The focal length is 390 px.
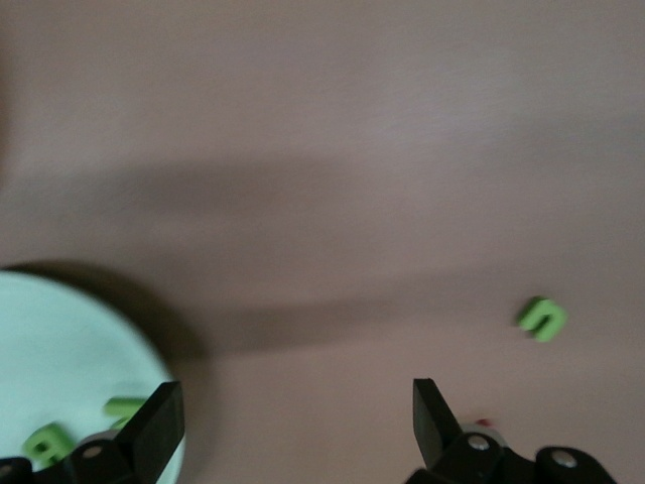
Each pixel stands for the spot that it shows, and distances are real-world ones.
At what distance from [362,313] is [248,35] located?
0.175 metres

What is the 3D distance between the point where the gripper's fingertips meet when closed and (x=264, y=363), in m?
0.099

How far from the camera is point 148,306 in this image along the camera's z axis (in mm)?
245

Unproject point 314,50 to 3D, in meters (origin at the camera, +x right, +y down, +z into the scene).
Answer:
(-0.005, -0.106, 0.215)

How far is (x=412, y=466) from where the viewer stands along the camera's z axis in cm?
27.8

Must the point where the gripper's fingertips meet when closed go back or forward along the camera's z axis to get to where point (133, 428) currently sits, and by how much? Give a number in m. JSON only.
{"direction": "back", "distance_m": 0.049}

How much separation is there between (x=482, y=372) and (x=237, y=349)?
0.165 m

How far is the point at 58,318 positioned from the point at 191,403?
0.329 feet

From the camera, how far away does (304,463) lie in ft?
0.901

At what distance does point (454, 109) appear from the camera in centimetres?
22.4

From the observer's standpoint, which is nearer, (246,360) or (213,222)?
(213,222)

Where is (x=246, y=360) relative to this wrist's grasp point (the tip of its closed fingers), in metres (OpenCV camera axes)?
(-0.041, 0.017, 0.091)

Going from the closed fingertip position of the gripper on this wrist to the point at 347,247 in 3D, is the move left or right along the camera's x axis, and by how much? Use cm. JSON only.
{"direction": "right", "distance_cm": 2.5}

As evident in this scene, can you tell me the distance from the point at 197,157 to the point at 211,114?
26mm

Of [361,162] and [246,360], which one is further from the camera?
[246,360]

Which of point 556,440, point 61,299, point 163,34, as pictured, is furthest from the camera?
point 556,440

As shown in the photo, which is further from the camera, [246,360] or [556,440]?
[556,440]

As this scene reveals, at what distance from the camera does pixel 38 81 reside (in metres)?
0.214

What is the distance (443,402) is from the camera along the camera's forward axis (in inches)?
5.01

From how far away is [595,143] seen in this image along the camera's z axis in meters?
0.231

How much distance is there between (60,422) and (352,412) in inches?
7.69

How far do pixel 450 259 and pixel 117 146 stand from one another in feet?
0.689

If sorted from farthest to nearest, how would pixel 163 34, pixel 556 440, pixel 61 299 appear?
pixel 556 440, pixel 61 299, pixel 163 34

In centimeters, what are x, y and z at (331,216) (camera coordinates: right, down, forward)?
(0.4, -1.6, 23.6)

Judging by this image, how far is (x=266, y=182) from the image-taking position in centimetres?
23.0

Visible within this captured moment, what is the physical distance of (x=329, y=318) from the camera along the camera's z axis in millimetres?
250

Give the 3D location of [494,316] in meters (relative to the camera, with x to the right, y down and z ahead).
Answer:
(0.111, 0.047, 0.254)
